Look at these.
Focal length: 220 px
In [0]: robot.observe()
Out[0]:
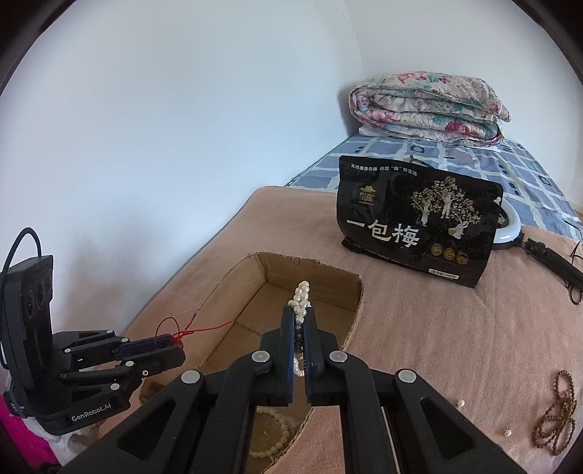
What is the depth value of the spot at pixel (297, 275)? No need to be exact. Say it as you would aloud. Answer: Thirty centimetres
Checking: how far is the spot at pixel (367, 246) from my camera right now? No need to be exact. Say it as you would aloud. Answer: Thirty-three centimetres
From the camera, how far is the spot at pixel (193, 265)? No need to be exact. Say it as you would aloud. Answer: Forty-three centimetres
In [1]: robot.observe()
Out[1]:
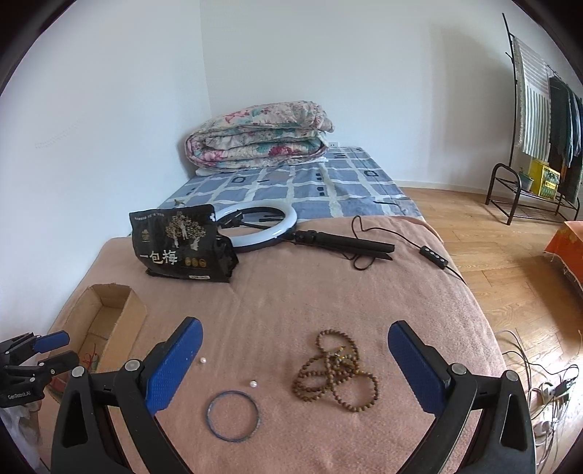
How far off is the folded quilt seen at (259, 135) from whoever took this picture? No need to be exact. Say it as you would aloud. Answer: Ninety-eight centimetres
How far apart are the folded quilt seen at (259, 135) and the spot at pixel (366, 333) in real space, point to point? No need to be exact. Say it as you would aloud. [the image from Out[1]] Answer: One hundred one centimetres
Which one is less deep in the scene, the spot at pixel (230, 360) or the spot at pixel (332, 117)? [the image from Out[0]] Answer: The spot at pixel (230, 360)
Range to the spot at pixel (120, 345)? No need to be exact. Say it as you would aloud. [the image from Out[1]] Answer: Twenty-six centimetres
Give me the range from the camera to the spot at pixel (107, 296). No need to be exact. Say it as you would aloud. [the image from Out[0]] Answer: Thirty-two centimetres
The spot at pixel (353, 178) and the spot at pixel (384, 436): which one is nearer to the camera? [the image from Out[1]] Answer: The spot at pixel (384, 436)
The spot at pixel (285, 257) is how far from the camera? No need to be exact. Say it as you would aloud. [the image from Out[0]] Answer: Twenty-nine centimetres
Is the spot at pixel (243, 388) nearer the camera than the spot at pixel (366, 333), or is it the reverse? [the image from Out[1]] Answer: The spot at pixel (243, 388)
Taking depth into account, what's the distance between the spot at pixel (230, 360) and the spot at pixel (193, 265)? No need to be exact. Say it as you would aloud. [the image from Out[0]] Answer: Twenty-four centimetres
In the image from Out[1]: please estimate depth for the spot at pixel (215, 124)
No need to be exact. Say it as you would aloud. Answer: Ninety-two centimetres
